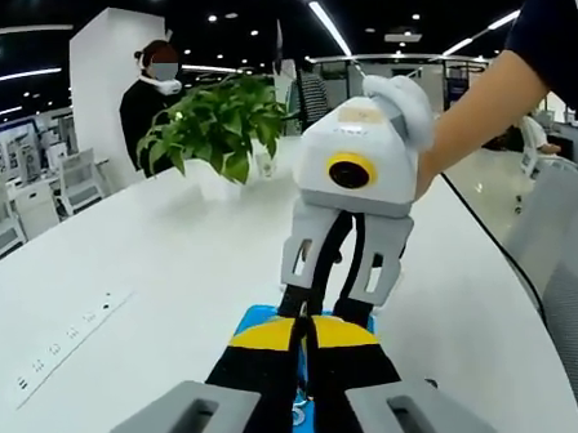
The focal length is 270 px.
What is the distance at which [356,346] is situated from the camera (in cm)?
8.3

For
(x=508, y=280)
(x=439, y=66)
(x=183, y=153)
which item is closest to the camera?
(x=508, y=280)

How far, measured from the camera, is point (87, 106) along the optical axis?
8.044 ft

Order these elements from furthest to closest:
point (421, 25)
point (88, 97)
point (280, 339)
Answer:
point (421, 25) > point (88, 97) > point (280, 339)

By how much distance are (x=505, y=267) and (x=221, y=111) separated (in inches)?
25.30

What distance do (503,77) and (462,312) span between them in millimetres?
266

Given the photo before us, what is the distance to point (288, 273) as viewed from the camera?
175mm

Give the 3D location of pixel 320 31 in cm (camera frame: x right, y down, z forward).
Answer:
(59.5, -362.2, 443.4)

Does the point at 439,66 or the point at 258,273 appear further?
the point at 439,66

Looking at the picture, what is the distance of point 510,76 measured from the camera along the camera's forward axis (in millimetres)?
180

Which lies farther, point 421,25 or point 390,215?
point 421,25

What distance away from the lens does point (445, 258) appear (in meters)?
0.36

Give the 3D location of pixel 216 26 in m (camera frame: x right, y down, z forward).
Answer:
(-1.295, -3.212, 3.707)

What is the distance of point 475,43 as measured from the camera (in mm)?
3952

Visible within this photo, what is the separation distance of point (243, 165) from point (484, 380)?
2.000 ft

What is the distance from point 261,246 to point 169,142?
1.127 ft

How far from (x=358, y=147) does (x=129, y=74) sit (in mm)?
3436

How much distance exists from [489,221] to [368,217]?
104.35 inches

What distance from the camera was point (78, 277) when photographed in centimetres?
40.5

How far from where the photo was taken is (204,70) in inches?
177.35

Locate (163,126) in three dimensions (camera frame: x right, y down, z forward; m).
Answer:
(-0.315, -0.216, 0.599)

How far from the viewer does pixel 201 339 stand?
0.28 m

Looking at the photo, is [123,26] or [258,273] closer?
[258,273]
